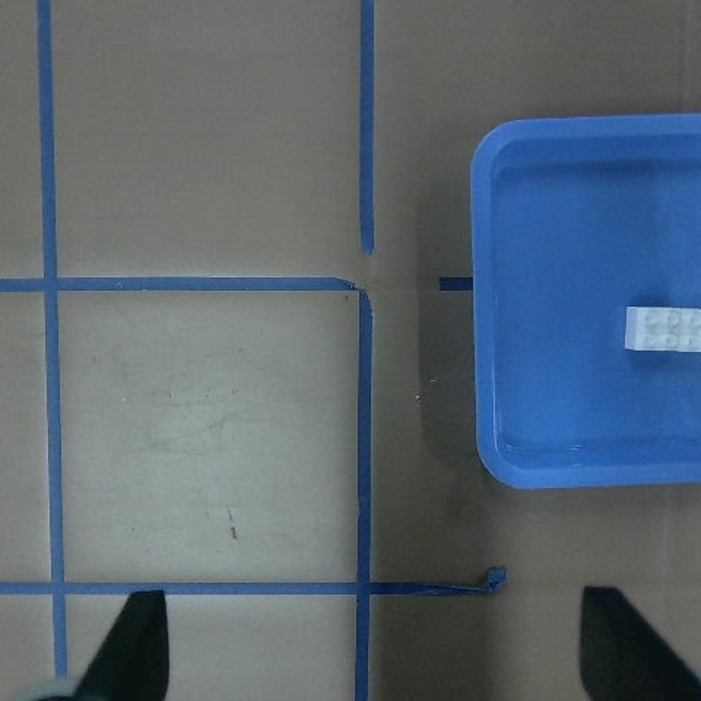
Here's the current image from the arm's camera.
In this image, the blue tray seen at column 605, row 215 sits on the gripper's right.
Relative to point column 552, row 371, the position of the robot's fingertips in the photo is lower.
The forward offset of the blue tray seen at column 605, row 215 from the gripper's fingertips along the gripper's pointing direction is 14.7 inches.
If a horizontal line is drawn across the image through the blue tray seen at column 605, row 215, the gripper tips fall below it.
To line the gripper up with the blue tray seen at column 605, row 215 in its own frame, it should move 7.8 inches to the right and 4.8 inches up.
